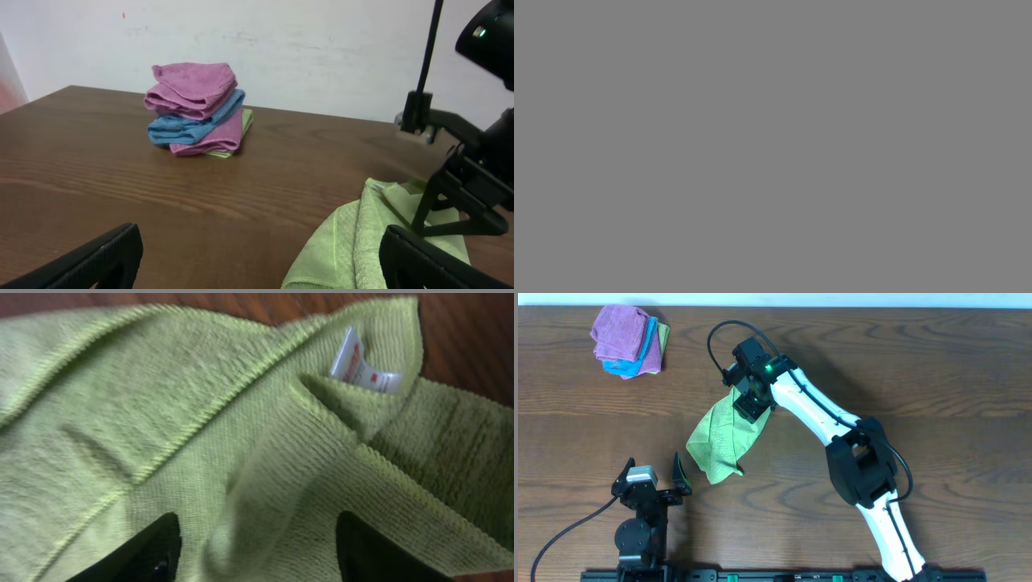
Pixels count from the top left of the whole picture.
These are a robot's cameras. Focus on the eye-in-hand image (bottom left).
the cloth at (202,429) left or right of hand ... left
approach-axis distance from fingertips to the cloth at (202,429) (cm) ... 4
